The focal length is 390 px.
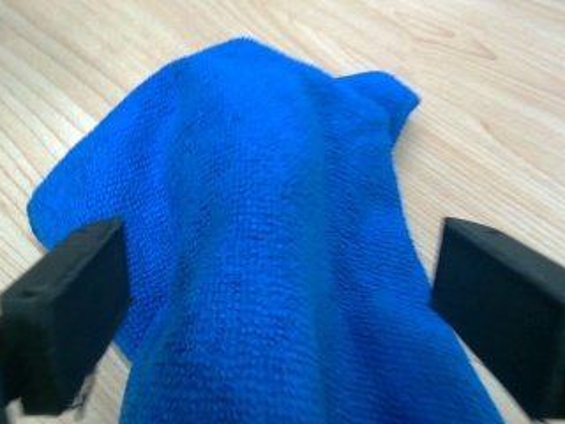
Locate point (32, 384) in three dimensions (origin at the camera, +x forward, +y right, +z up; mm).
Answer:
(58, -40, -28)

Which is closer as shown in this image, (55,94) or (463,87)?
(55,94)

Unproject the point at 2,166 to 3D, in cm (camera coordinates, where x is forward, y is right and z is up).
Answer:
(15.2, -11.9, 1.9)

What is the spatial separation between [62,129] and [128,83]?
0.129 ft

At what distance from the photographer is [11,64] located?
0.18 meters

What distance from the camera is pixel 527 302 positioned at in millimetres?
70

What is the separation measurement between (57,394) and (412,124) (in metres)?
0.17

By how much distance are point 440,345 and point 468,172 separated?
0.09 meters

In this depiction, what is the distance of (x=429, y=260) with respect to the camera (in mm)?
146

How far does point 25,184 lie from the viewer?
14.9 centimetres

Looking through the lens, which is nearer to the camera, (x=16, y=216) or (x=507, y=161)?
(x=16, y=216)

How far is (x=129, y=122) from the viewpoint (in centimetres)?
13.8

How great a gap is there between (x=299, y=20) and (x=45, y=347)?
0.21 metres

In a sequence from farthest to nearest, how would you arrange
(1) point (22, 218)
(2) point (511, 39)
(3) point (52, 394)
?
(2) point (511, 39), (1) point (22, 218), (3) point (52, 394)

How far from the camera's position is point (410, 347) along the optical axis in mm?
104

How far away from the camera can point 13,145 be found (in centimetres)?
15.8

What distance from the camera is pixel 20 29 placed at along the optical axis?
198mm

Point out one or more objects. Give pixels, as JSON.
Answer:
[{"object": "cloth", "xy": [271, 246]}]
